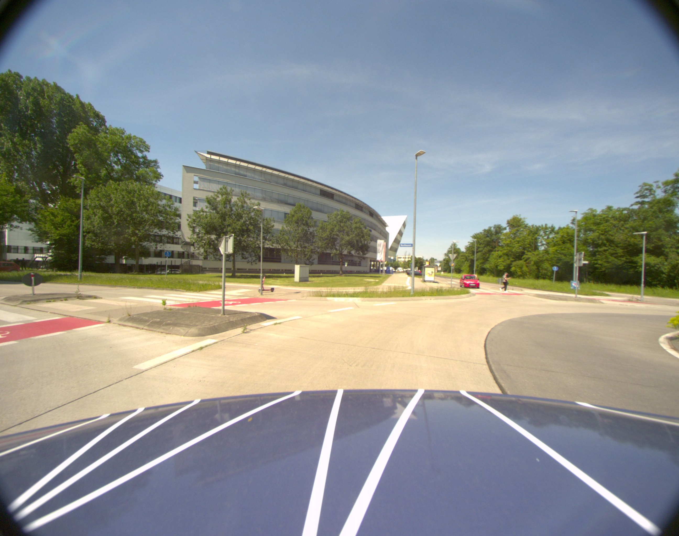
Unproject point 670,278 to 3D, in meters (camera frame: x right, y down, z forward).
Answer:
(33.72, 0.76, 24.37)

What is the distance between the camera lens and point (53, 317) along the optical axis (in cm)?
754

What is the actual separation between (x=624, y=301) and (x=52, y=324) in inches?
1340

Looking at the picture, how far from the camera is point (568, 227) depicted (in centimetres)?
4516

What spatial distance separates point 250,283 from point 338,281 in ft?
29.0

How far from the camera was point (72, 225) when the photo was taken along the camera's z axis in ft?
111

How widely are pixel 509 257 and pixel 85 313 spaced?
73218 millimetres

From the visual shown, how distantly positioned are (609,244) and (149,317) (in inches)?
1926

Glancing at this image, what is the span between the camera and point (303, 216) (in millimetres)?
34252

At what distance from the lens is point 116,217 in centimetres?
3331

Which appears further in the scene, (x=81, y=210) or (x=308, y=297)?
(x=81, y=210)

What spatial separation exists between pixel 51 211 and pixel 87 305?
1544 inches

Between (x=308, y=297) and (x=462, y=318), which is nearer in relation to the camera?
(x=462, y=318)

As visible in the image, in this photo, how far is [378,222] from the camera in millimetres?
72750

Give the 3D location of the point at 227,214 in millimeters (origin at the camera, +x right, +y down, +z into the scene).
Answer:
(-13777, -6770, 28903)

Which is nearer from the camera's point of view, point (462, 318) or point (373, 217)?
point (462, 318)

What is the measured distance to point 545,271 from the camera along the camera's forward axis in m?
47.0

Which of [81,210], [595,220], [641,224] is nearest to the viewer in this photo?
[641,224]

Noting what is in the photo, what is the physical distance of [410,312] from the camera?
34.2ft

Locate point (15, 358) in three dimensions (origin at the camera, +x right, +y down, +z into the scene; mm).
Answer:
(-6029, 1629, 4423)

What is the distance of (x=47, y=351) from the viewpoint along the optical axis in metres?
4.75

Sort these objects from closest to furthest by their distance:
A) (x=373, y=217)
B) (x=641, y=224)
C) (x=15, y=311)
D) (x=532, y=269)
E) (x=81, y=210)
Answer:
1. (x=15, y=311)
2. (x=641, y=224)
3. (x=81, y=210)
4. (x=532, y=269)
5. (x=373, y=217)

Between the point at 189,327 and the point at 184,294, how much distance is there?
1079cm
